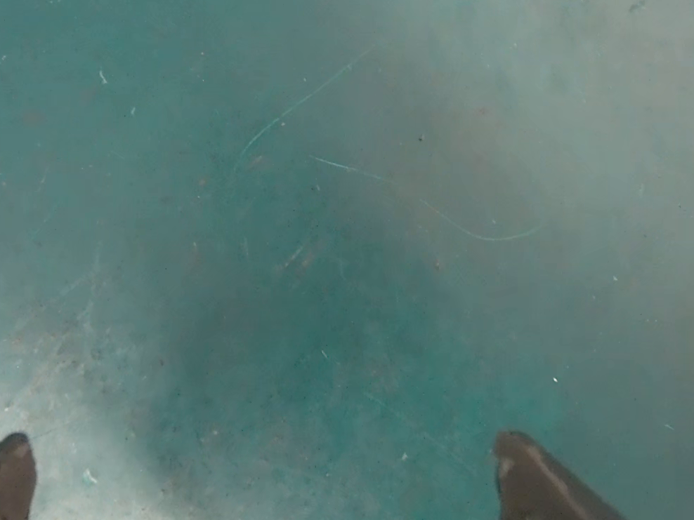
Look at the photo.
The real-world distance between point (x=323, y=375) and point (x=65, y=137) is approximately 13.1 centimetres.
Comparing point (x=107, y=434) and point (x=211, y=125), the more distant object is point (x=211, y=125).
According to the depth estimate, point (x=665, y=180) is 25.8 centimetres from the camera.
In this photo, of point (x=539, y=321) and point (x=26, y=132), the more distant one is point (x=539, y=321).
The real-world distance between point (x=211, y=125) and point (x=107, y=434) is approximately 11.4 centimetres.
